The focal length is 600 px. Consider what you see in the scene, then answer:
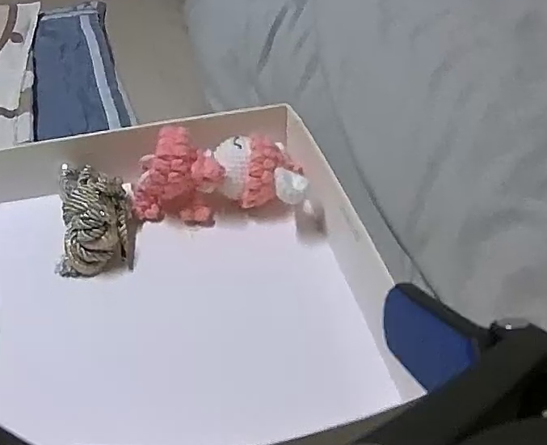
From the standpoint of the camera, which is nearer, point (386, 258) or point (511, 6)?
point (386, 258)

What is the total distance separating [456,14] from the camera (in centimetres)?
40.2

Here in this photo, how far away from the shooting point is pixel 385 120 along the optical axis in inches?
15.22

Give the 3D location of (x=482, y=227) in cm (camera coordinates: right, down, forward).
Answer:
(10.9, 0.5, 30.0)

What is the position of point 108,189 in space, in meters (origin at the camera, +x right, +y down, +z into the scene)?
(-0.116, -0.022, 0.412)

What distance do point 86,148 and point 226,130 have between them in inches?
4.35

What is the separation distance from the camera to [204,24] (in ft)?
1.945

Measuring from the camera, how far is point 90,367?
34.7 centimetres

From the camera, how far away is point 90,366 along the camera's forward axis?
34.6 centimetres

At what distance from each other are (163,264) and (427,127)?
7.74 inches

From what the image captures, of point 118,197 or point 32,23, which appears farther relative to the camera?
point 32,23

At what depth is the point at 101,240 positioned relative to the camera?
38.4 cm

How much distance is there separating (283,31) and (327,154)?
5.61 inches

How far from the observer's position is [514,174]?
30.4cm

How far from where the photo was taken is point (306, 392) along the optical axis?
13.32 inches

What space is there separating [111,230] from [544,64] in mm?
307

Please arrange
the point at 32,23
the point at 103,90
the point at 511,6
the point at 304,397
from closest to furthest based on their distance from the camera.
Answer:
the point at 304,397 → the point at 511,6 → the point at 103,90 → the point at 32,23

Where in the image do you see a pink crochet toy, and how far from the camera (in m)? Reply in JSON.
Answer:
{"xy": [229, 184], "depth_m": 0.425}
